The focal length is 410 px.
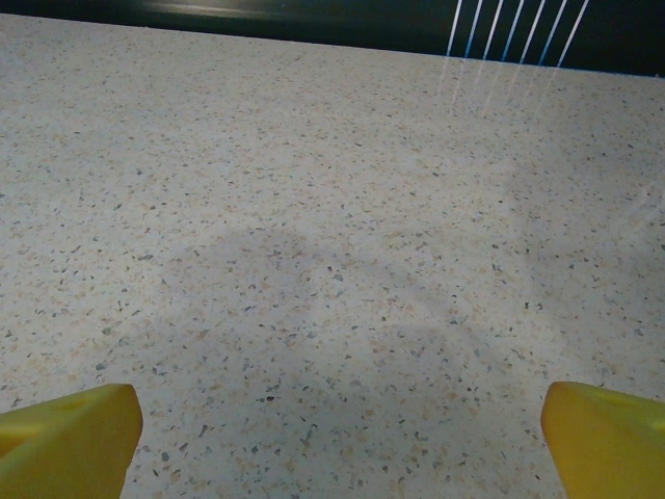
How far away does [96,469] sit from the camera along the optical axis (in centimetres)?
7.9

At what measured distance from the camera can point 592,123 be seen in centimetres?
31.5

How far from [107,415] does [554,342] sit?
18.1 centimetres

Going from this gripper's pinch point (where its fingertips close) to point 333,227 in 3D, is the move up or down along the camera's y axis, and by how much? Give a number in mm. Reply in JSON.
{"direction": "up", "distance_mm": 50}

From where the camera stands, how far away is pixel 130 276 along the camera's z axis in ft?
0.667

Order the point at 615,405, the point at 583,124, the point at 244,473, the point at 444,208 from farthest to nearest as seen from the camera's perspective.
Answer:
the point at 583,124
the point at 444,208
the point at 244,473
the point at 615,405

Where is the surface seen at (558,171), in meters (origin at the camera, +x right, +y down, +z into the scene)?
(0.152, -0.056, 0.273)

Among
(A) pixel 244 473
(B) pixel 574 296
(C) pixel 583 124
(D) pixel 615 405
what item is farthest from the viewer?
(C) pixel 583 124

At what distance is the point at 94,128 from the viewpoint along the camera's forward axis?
0.943 ft

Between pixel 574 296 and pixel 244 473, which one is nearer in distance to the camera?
pixel 244 473

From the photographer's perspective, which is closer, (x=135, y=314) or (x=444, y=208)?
(x=135, y=314)

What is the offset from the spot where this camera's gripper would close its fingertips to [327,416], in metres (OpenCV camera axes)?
(-0.004, 0.030, 0.068)

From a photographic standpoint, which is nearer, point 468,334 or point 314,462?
point 314,462

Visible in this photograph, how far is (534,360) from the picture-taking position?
181mm

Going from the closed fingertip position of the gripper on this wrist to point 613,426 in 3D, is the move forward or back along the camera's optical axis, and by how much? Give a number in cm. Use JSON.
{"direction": "back", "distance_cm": 2.2}

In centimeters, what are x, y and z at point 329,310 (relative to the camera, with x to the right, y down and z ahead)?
(-0.2, 2.7, 19.4)

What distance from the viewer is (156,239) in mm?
220

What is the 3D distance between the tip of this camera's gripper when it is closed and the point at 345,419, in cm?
7.5

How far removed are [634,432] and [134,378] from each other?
0.169 metres

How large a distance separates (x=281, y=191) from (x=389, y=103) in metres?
0.134

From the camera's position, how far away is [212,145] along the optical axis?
0.278 m

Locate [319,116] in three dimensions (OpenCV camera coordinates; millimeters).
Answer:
(-11, -103, 306)

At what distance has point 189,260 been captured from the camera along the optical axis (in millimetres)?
211

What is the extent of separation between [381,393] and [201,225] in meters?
0.134

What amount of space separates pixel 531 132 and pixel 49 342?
1.076 feet

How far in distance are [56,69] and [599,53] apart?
497mm

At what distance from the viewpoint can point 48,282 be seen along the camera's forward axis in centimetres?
19.9
